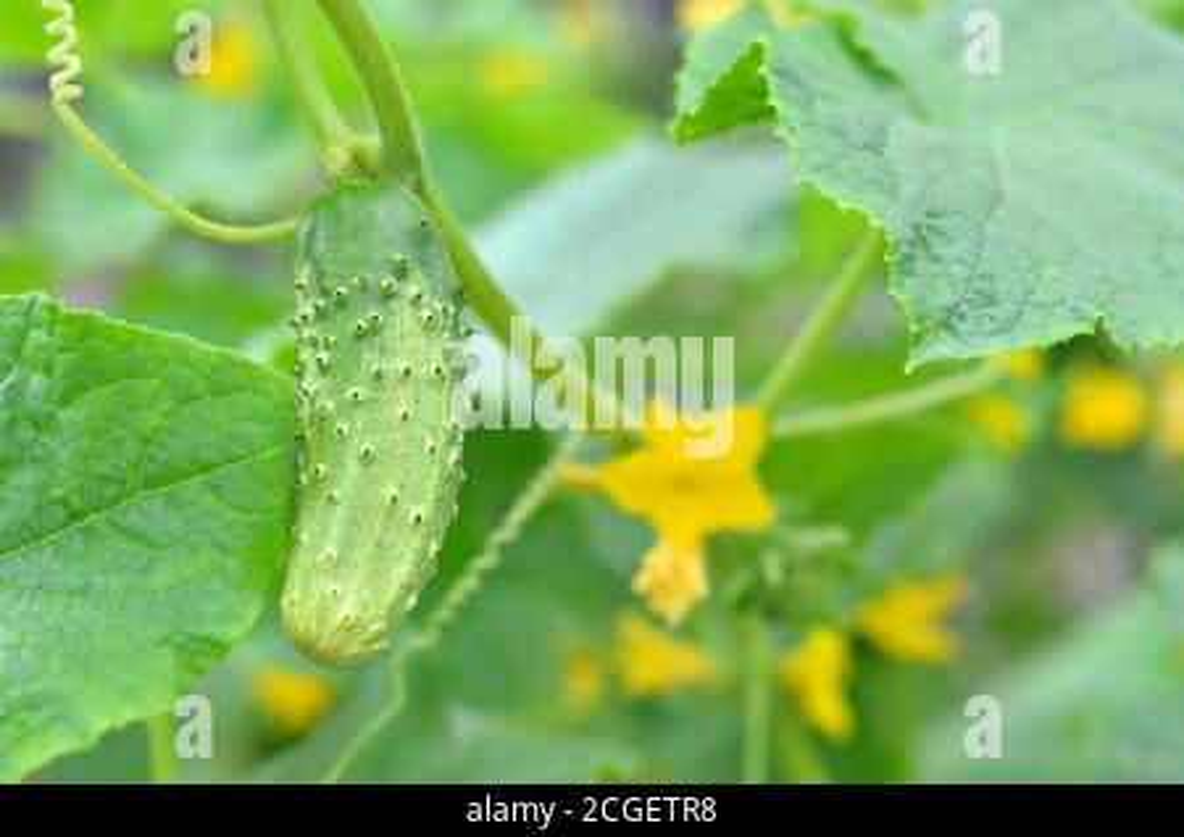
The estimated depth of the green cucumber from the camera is 510 millimetres.
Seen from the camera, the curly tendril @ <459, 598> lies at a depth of 620 millimetres.
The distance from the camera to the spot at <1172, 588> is 795 millimetres.
